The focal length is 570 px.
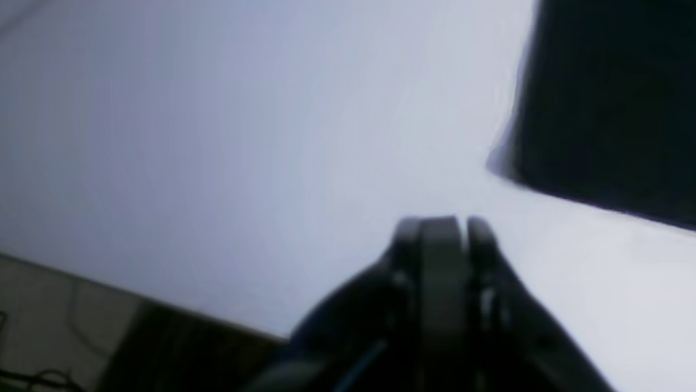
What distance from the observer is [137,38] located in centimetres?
37.0

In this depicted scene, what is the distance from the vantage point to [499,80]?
1.052ft

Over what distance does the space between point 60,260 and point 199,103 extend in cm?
10.9

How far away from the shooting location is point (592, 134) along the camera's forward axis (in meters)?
0.300

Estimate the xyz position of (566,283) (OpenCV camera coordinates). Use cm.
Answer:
(10.6, 4.2, 26.1)

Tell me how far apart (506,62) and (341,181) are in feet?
0.391

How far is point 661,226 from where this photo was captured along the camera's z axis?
0.269m

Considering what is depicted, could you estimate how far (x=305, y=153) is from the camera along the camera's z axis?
313mm

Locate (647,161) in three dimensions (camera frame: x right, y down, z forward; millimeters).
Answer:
(159, -19, 287)

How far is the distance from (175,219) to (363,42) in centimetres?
14.5

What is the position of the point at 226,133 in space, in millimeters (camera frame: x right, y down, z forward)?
(-63, -32, 326)

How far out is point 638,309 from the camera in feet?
0.822

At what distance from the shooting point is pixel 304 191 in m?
0.302

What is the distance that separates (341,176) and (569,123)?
128 mm

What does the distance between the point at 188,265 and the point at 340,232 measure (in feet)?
0.246

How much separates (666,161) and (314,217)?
0.615 ft

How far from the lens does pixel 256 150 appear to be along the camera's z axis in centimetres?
31.8

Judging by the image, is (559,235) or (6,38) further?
(6,38)

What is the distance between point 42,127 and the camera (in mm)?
345
